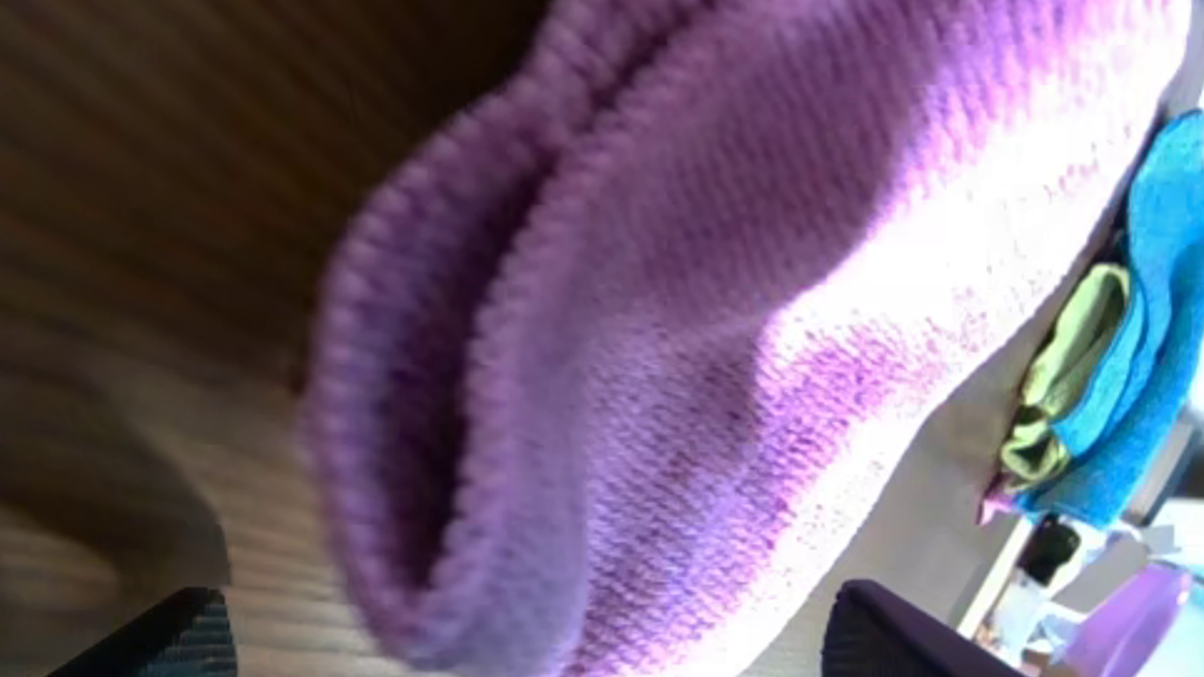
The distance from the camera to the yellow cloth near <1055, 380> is 53.2 centimetres.
